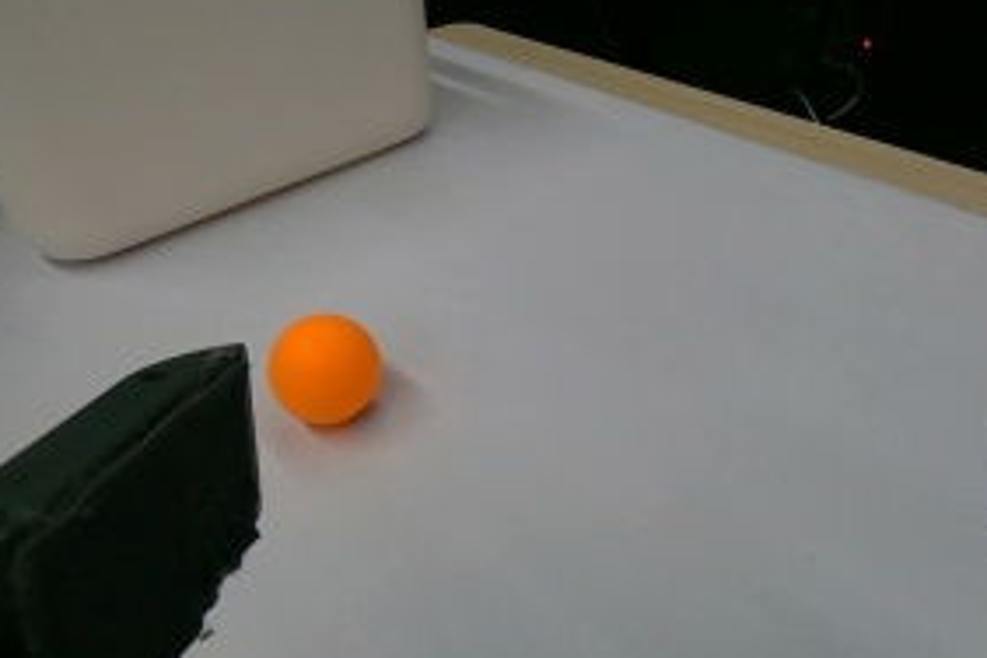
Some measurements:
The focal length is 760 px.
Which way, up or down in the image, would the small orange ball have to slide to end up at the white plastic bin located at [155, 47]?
Up
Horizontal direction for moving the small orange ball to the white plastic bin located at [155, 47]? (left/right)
Left
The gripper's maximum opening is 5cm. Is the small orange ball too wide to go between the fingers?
No
